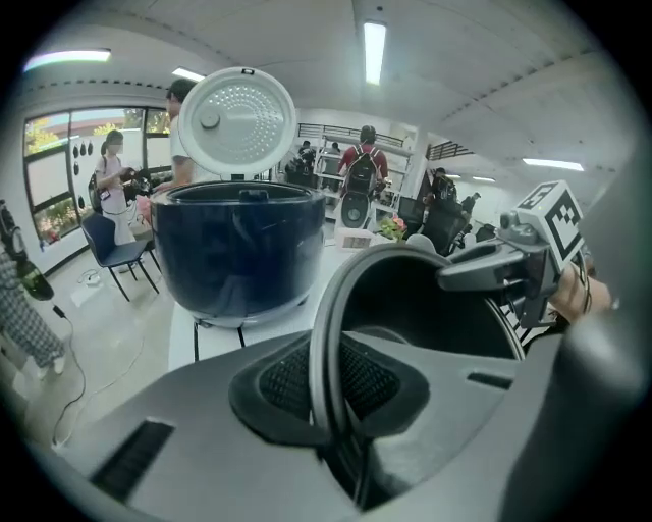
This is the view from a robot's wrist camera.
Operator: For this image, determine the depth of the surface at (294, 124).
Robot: 313 mm, roughly.
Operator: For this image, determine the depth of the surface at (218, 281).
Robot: 154 mm, roughly.
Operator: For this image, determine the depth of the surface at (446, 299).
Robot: 150 mm, roughly.
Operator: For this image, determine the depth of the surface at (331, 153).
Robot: 3026 mm, roughly.
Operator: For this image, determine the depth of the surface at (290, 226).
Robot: 173 mm, roughly.
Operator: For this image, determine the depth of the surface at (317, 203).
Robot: 202 mm, roughly.
